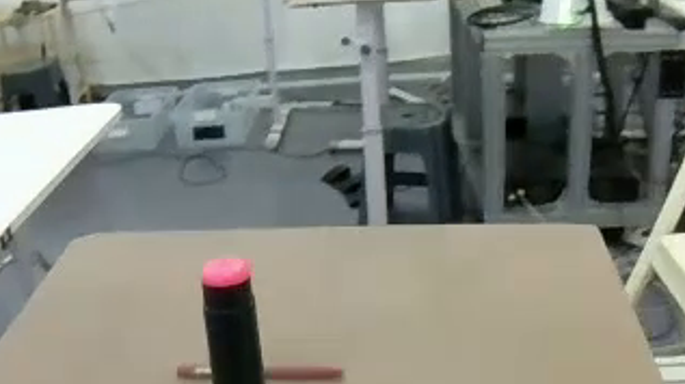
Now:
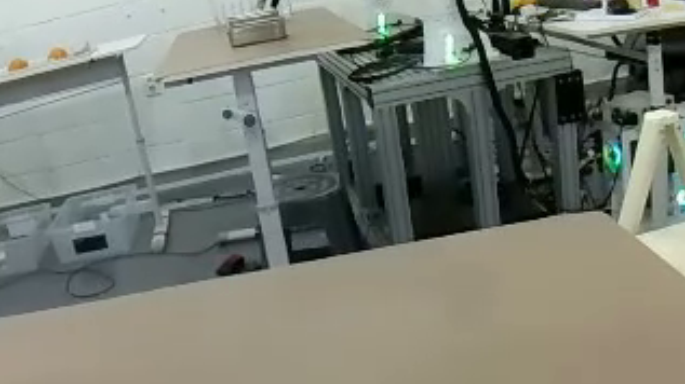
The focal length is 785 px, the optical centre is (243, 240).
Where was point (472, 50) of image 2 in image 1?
[586, 13]
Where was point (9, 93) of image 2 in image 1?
out of view
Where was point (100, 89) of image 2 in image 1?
out of view
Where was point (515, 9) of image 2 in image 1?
out of view
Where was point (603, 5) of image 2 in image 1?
out of view
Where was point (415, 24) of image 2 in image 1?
out of view
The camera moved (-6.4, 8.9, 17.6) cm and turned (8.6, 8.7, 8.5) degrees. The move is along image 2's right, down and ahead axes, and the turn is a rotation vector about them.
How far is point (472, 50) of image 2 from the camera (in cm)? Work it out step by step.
Same point in image 1: (586, 13)
Lens distortion: too large to triangulate
Depth by eye ≈ 216.7 cm
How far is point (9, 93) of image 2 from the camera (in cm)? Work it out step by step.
Same point in image 1: out of view, so can't triangulate
Depth by eye ≈ 327.4 cm
